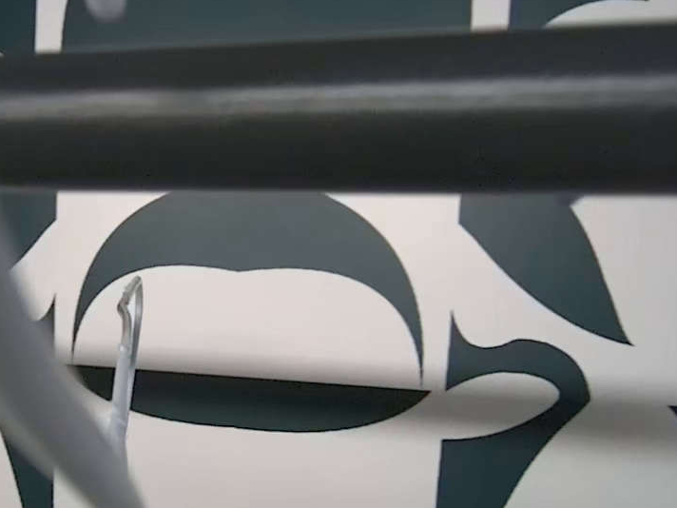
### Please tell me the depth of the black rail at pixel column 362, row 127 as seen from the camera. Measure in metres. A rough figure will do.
about 0.09 metres

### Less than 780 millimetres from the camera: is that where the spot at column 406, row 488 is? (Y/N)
Y

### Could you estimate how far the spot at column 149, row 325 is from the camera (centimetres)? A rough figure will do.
about 37 centimetres

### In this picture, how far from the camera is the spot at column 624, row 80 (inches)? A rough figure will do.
about 3 inches

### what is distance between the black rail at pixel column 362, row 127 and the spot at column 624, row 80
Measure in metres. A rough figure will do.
about 0.03 metres

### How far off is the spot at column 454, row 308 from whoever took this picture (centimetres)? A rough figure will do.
about 38 centimetres

